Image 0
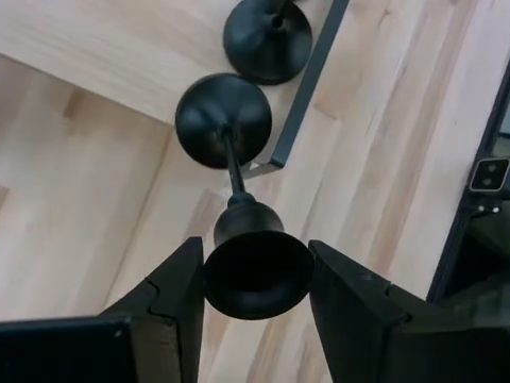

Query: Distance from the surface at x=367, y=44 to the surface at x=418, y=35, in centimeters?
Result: 7.2
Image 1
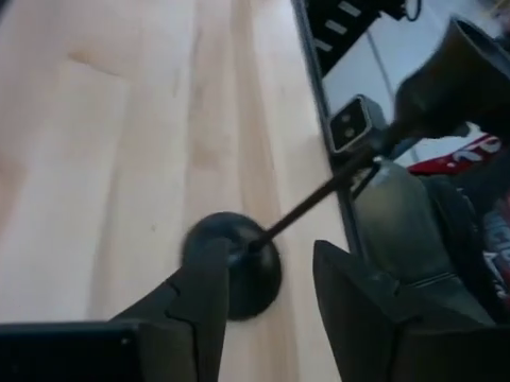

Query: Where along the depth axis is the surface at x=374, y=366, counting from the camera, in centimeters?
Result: 6.8
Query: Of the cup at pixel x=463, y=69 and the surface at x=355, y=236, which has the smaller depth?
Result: cup at pixel x=463, y=69
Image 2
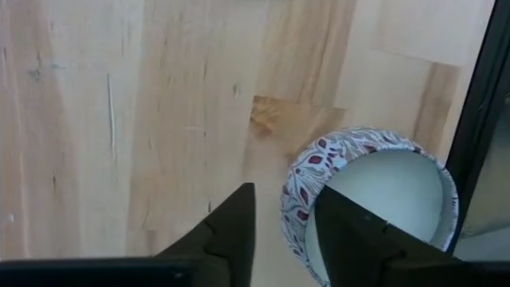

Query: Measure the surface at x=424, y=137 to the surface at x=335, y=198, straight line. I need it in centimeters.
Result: 7.2
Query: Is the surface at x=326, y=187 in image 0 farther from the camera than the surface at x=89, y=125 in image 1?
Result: Yep
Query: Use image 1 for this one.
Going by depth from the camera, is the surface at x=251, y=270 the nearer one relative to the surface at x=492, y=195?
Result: Yep
